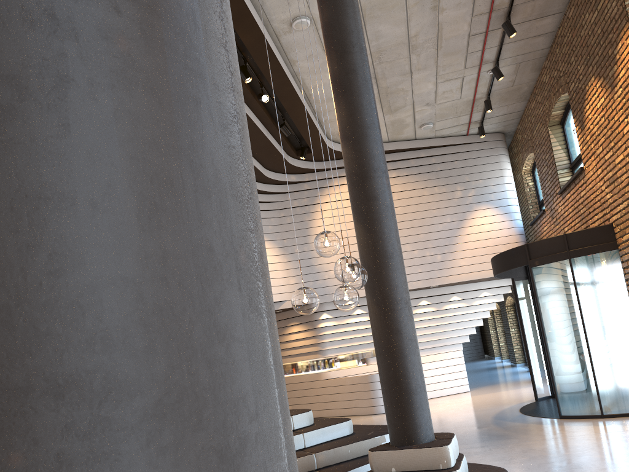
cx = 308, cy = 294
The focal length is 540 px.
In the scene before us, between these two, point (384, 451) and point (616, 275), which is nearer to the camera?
point (384, 451)

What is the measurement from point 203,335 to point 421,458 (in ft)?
13.9

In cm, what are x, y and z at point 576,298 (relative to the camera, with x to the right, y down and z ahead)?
(402, 6, 812)

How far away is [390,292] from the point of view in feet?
14.9

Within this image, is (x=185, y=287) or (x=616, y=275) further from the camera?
(x=616, y=275)

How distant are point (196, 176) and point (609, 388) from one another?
888cm

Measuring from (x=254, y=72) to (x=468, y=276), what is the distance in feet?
22.5

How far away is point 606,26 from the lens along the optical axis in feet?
22.8

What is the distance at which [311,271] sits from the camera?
1263cm

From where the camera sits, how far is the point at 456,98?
1079 centimetres

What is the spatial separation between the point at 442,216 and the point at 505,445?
270 inches

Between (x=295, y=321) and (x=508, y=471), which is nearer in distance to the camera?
(x=508, y=471)

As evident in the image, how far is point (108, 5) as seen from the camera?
0.28 metres

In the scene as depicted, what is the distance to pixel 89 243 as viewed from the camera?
250mm

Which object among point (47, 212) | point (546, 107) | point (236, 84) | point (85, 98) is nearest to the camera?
point (47, 212)

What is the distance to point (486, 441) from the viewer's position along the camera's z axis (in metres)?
7.55

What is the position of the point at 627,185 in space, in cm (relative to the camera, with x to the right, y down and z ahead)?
(426, -145, 723)

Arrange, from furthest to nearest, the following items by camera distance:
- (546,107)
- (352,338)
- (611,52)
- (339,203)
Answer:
(352,338)
(339,203)
(546,107)
(611,52)

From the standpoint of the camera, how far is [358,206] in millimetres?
4688

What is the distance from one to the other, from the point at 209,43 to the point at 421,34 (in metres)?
9.05

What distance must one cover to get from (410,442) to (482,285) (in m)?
9.93

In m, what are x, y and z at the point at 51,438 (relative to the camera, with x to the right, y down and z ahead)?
(-0.11, 0.06, 0.23)

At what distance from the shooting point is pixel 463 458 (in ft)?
14.7
